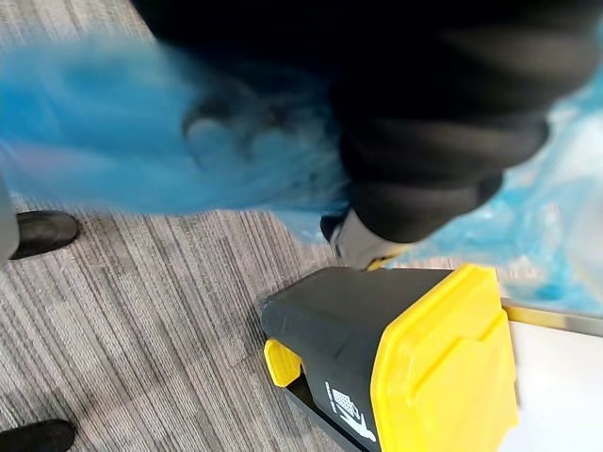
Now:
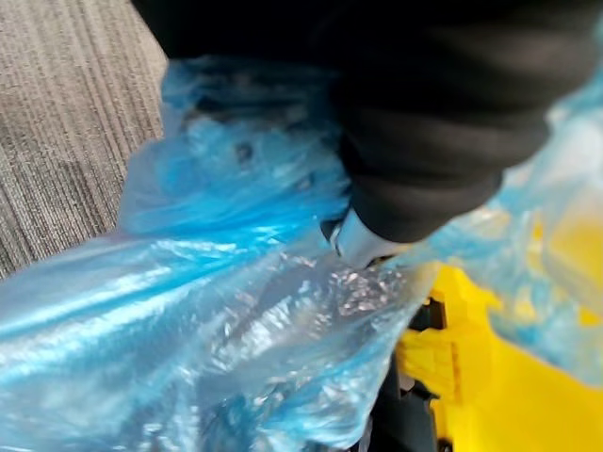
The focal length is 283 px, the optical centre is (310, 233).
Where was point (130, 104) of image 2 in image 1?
hidden
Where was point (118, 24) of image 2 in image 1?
hidden
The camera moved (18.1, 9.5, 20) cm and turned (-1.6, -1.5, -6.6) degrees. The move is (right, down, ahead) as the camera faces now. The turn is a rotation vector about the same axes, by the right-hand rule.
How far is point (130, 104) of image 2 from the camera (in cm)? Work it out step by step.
In image 1: hidden, so can't triangulate
Estimated depth: about 47.6 cm
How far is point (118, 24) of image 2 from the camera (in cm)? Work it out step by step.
In image 1: hidden, so can't triangulate
Estimated depth: about 45.8 cm
